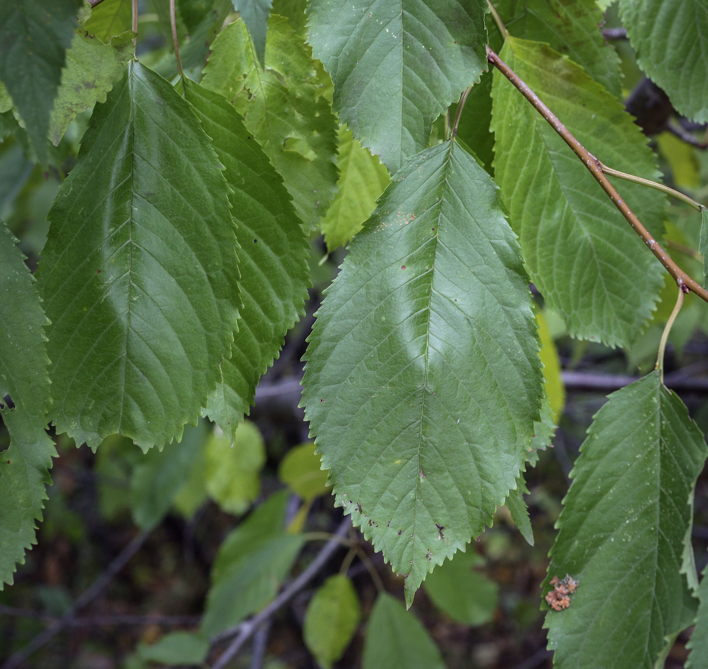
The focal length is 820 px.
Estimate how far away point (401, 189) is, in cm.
19.1
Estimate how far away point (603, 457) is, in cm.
20.9
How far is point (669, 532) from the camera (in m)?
0.20
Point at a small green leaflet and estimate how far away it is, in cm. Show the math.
Pixel: (427, 364)
Endpoints: (409, 601), (448, 141)
Apparent size = sqrt((448 - 409)^2 + (601 - 141)^2) = 462 px
Real size ≈ 10.5 cm
Depth = focal length * real size / apparent size = 820 * 10.5 / 462 = 18.6 cm
